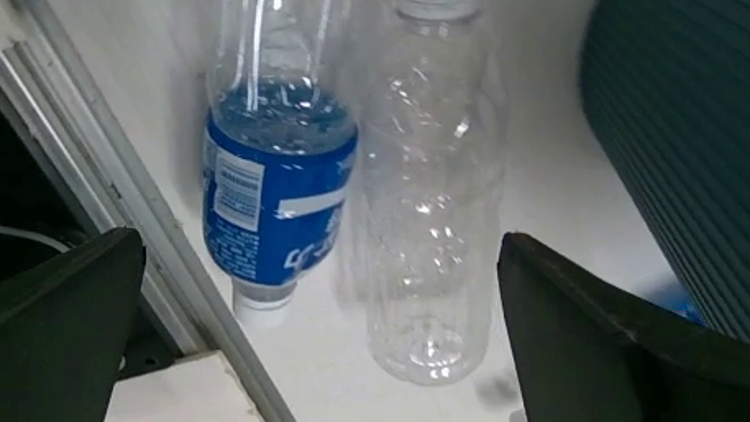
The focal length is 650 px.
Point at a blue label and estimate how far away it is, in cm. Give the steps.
Position in the image: (271, 202)
Opposite edges: (205, 198), (340, 213)
Apparent span = √((340 - 205)² + (213 - 198)²) = 136 px
Actual span ≈ 5.8 cm
Distance = focal length × actual span / apparent span = 650 × 5.8 / 136 = 27.7 cm
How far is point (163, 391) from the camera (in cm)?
40.1
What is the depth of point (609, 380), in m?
0.088
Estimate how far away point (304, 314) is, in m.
0.380
